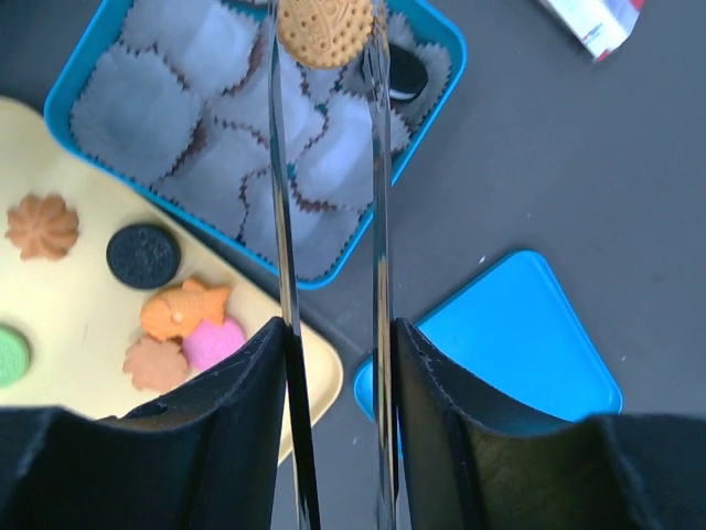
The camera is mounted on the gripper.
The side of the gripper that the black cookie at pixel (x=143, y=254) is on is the left.
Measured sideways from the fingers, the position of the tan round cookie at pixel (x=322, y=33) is 6 mm to the left.
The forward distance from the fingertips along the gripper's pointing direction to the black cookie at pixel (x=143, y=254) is 111 mm.
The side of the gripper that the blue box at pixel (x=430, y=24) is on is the right.
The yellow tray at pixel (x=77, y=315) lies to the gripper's left.
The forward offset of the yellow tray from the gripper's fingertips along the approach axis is 86 mm.
